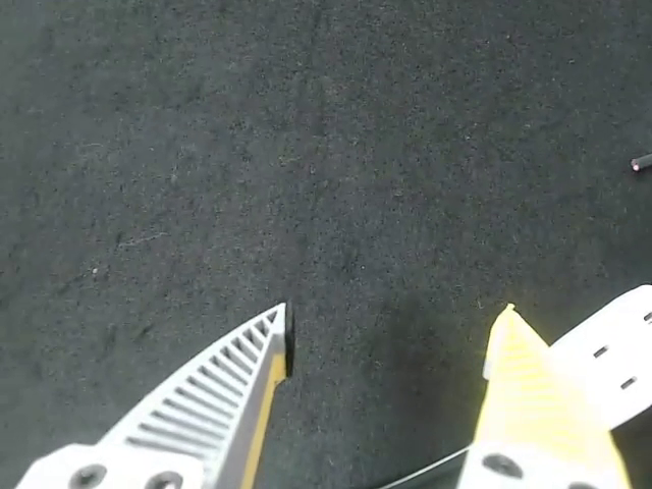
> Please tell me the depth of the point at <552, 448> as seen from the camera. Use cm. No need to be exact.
About 8cm.
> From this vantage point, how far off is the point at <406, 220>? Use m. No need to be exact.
Its depth is about 0.19m.
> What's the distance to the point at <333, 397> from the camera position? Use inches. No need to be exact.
It's about 7in away.
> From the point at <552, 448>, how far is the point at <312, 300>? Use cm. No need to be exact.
11cm
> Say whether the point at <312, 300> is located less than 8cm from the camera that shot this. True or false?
false
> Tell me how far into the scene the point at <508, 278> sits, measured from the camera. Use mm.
180mm, roughly.
